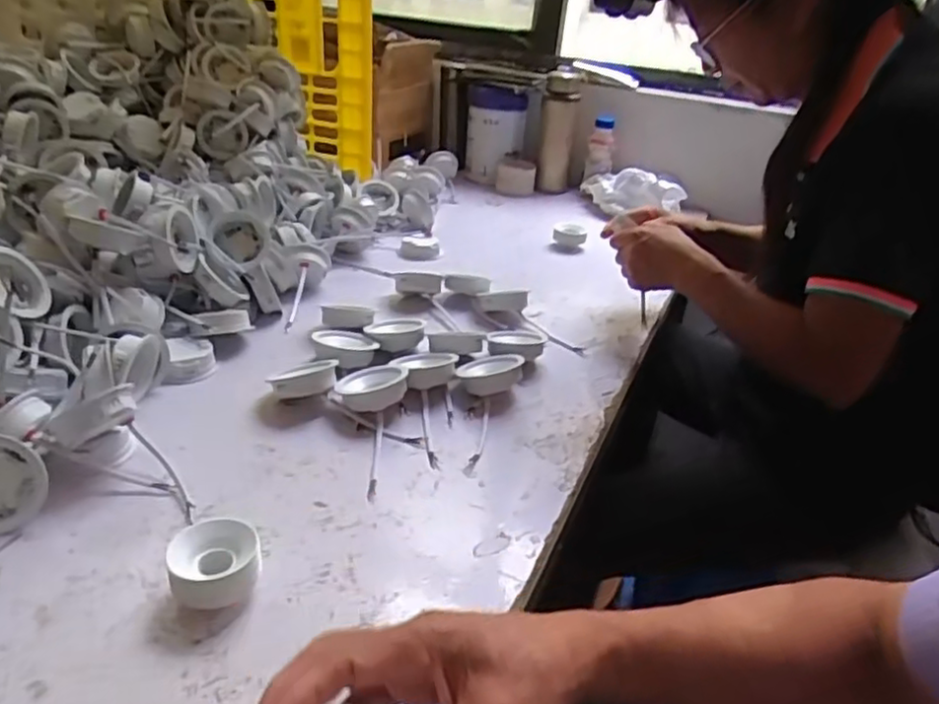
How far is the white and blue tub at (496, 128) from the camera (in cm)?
152.6
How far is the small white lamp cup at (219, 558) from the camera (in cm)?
45.9
